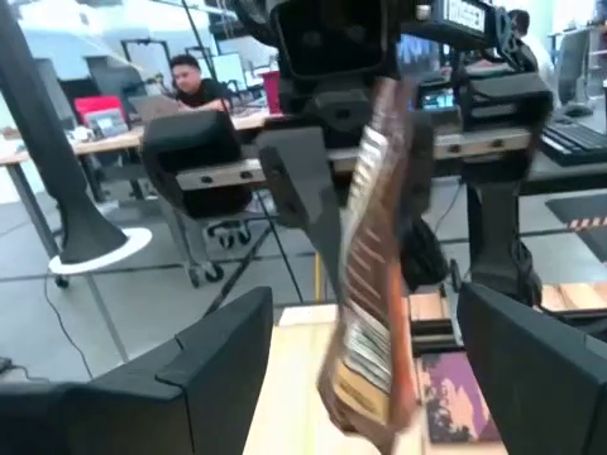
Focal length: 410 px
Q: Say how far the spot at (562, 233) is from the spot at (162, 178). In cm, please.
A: 271.2
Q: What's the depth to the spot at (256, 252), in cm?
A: 303.2
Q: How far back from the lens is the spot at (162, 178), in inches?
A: 7.9
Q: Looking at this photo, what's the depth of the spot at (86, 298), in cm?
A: 283.1
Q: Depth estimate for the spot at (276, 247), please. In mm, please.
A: 3046
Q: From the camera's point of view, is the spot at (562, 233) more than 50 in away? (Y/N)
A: Y.
